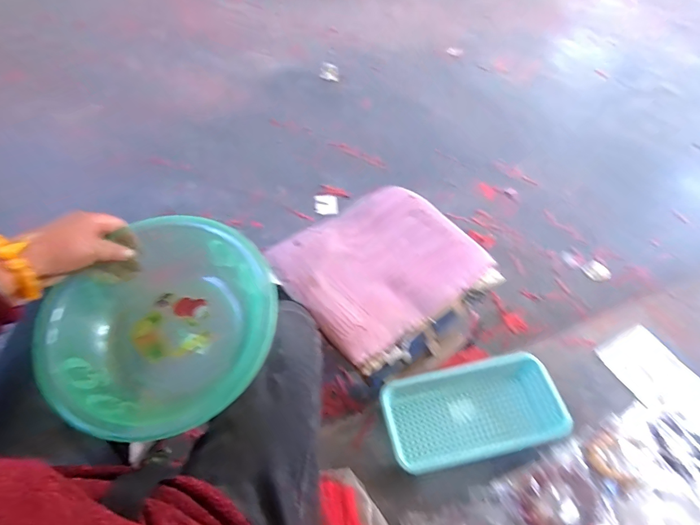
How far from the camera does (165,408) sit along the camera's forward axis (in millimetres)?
428

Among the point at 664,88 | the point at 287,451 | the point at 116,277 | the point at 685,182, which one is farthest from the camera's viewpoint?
the point at 664,88

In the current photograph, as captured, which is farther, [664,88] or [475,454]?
[664,88]

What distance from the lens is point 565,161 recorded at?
132.2cm

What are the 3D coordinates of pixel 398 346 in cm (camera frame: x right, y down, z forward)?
(7.5, 13.0, 63.6)

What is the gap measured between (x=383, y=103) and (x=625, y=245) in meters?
0.905

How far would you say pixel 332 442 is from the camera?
0.640m

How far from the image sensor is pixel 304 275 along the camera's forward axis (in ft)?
2.292

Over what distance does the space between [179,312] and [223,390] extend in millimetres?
142

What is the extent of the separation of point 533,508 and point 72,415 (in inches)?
19.25

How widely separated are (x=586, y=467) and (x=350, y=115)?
132.3cm

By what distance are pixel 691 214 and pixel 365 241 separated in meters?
1.087

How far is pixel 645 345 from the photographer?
73.1cm

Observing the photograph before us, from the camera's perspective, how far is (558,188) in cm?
125.5

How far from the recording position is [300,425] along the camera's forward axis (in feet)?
1.487

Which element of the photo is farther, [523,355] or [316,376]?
[523,355]

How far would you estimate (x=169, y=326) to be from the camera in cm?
49.8

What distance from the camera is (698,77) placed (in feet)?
5.671

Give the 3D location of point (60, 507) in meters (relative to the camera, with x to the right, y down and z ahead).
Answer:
(-0.169, 0.143, 0.240)

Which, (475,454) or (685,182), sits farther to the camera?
(685,182)

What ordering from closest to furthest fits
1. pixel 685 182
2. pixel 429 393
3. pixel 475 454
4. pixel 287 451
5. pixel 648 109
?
pixel 287 451
pixel 475 454
pixel 429 393
pixel 685 182
pixel 648 109

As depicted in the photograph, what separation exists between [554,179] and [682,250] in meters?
0.381

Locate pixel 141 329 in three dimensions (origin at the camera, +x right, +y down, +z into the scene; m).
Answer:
(-0.249, 0.081, 0.493)
